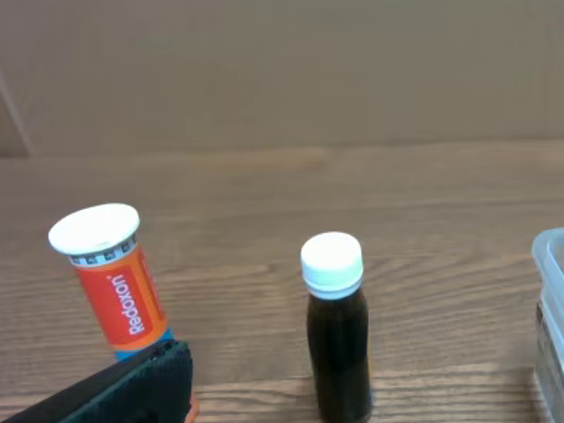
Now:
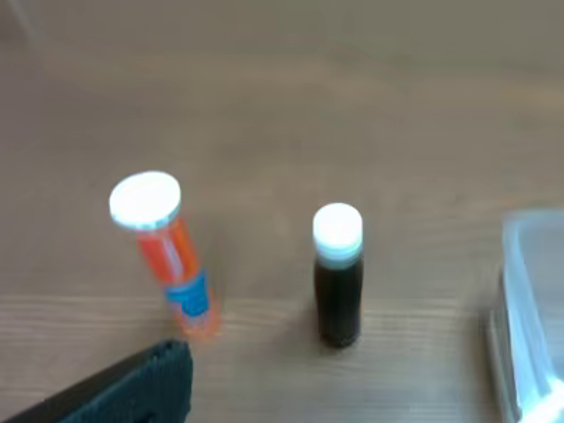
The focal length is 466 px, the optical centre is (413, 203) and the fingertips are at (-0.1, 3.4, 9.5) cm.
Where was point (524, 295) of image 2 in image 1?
out of view
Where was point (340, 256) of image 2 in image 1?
[335, 288]
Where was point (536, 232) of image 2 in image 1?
out of view
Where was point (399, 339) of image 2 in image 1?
[422, 417]
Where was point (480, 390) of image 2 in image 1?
out of view
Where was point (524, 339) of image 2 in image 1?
out of view
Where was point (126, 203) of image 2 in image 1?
[68, 234]
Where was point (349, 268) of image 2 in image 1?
[347, 297]
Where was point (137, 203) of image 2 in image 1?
[82, 233]
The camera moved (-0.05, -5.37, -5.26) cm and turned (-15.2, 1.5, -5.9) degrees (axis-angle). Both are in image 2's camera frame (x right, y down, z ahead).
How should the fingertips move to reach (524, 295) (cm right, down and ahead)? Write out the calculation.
Match in image 1: out of view, so can't triangulate
Depth: about 27.2 cm
Right of the camera = (x - centre x) * depth / focal length = (524 - 413) * 27.2 / 466 = 6.5 cm
Down from the camera = (y - centre y) * depth / focal length = (295 - 203) * 27.2 / 466 = 5.4 cm
Offset = (right, down, depth) - fingertips = (6.5, 5.4, 27.2) - (-0.1, 3.4, 9.5) = (6.6, 2.0, 17.7) cm
Would the fingertips close on that exact spot? no
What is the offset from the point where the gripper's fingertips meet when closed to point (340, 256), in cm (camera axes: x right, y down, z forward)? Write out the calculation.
Match in image 1: (335, 288)
Lens distortion: small
Corrected for the turn = (335, 288) rotated by (15.2, -1.5, 5.9) degrees = (321, 155)
Disparity in y = 155 - 256 = -101 px
Pixels from centre = 155 - 203 = -48 px
Depth = (focal length * move down - pixels from centre * move ahead) / disparity = (466 * (-5.37) - (-48) * (-5.26)) / (-101) = (-2502.42 - 252.48) / (-101) = -2754.9 / (-101) = 27.3 cm
Right of the camera = (x - centre x) * depth / focal length = (340 - 413) * 27.3 / 466 = -4.3 cm
Down from the camera = (y - centre y) * depth / focal length = (256 - 203) * 27.3 / 466 = 3.1 cm
Offset = (right, down, depth) - fingertips = (-4.3, 3.1, 27.3) - (-0.1, 3.4, 9.5) = (-4.2, -0.3, 17.8) cm
Would the fingertips close on that exact spot? no
